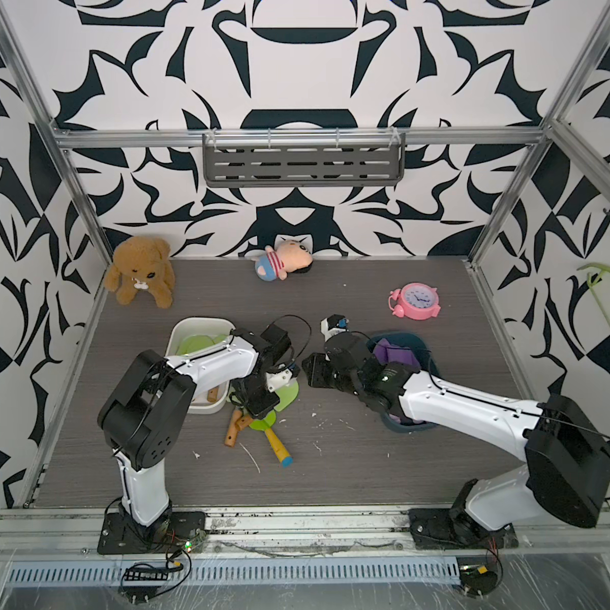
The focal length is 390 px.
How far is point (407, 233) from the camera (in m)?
1.21
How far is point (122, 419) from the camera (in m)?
0.50
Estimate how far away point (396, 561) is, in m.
0.73
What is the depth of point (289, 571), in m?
0.72
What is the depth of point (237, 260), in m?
1.26
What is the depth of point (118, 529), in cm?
74.7
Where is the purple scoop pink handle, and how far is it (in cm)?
(384, 353), 95.7 cm
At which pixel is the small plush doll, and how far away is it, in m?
(292, 256), 1.134 m
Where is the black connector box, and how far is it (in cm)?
(475, 578), 72.7 cm
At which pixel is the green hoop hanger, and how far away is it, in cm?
(591, 277), 80.1 cm
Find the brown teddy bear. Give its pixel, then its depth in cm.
(141, 263), 97.1 cm
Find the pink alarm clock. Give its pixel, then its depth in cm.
(415, 300), 109.7 cm
